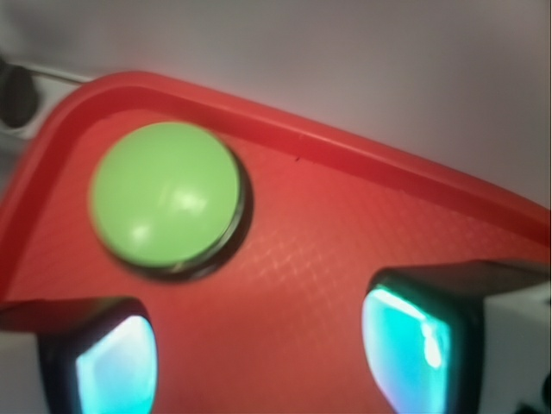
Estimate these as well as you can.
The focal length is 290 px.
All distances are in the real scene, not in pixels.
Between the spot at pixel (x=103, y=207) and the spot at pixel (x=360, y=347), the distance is 0.149 m.
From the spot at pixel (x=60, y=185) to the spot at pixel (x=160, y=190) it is 0.080 m.
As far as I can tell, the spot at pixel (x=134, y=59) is 0.164 m from the camera.
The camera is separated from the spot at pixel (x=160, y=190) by 0.129 m.
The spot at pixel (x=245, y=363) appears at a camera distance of 0.145 m.
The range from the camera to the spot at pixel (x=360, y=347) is 0.151 m.
